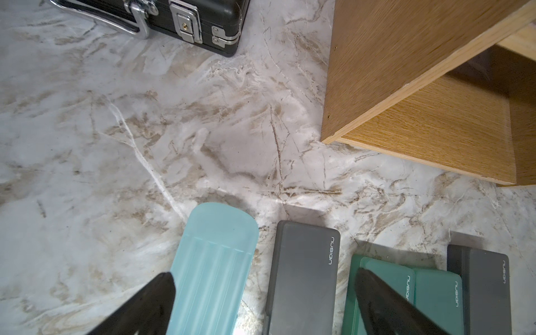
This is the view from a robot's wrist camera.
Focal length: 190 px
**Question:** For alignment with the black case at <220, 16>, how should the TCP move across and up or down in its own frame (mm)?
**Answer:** 44 millimetres left, 134 millimetres up

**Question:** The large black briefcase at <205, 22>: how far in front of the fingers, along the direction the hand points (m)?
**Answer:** 0.177 metres

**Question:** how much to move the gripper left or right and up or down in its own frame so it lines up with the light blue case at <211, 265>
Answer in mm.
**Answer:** 54 millimetres left, 73 millimetres down

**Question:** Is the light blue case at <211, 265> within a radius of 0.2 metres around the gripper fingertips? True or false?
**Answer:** true

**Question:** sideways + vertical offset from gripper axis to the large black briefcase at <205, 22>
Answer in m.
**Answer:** 0.061 metres left, 0.131 metres up

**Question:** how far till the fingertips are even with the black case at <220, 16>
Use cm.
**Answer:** 16.9 centimetres

